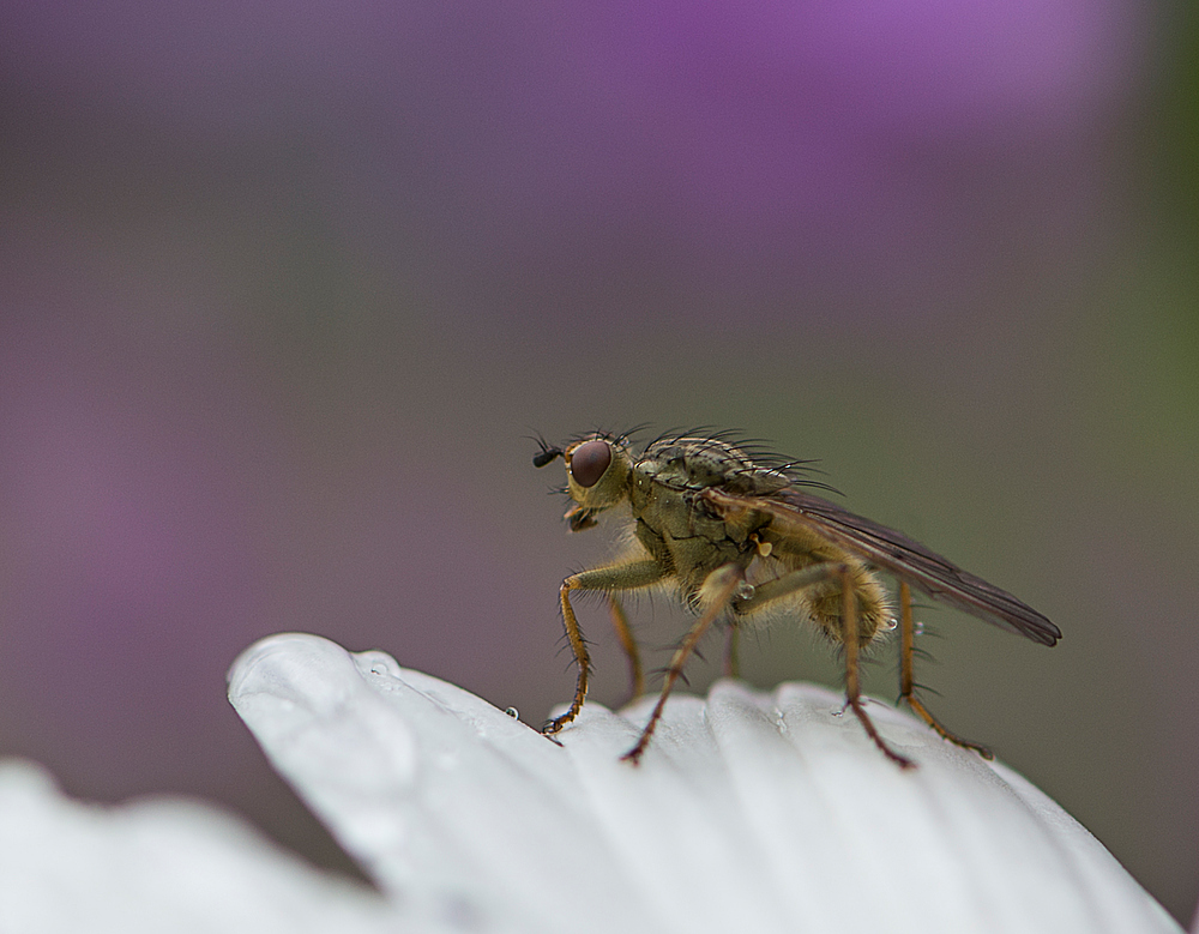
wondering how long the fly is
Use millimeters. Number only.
11
